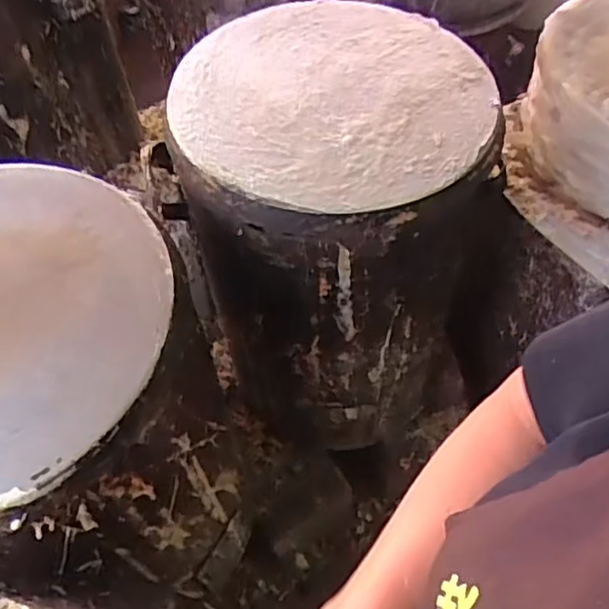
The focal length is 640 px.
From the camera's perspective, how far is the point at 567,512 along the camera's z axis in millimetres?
246

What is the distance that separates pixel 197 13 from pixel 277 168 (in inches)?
24.11

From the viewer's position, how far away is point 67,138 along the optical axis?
4.017 ft

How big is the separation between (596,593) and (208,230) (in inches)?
23.79

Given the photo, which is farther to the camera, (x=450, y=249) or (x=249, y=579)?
(x=249, y=579)

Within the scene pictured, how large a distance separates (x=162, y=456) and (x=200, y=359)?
10.8 centimetres

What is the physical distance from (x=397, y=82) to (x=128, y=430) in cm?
48.5

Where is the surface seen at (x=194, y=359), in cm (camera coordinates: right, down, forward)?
(-11.1, 5.6, 64.7)

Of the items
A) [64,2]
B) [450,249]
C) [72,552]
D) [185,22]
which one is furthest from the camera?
[185,22]

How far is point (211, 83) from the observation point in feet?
2.46

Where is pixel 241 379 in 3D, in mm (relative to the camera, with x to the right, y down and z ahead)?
(-102, 124, 1046)

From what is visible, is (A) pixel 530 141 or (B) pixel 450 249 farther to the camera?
(A) pixel 530 141

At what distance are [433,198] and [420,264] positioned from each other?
114 millimetres

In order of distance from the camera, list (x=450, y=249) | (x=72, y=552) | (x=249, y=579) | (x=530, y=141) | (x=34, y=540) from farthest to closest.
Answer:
(x=249, y=579), (x=530, y=141), (x=450, y=249), (x=72, y=552), (x=34, y=540)

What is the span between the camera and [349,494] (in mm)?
1257

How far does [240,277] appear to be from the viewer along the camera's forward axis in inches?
30.31

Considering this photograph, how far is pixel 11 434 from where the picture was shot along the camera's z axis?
0.53m

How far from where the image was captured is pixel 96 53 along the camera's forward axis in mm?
1136

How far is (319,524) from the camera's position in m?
1.29

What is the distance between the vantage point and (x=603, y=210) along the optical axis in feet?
2.85

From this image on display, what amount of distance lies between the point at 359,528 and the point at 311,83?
921mm

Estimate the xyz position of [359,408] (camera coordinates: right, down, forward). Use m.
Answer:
(0.087, 0.164, 0.998)

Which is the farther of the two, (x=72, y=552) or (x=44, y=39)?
(x=44, y=39)
